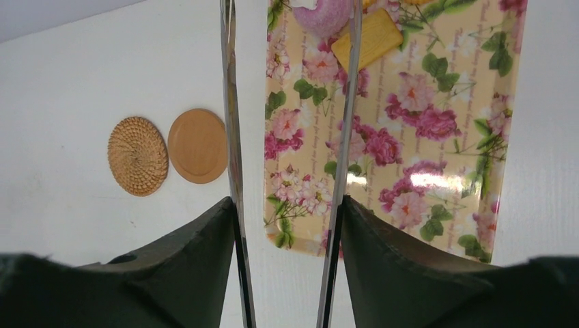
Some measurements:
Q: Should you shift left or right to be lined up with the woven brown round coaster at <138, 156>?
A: Left.
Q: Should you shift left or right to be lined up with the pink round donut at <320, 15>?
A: Right.
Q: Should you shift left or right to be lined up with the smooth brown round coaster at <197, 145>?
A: Left.
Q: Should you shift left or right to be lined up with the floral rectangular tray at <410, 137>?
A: Right.
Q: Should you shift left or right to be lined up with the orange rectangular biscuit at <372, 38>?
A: Right.
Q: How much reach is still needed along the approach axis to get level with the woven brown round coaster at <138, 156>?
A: 0.181 meters.
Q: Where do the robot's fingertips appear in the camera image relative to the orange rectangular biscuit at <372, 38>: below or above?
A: Below.
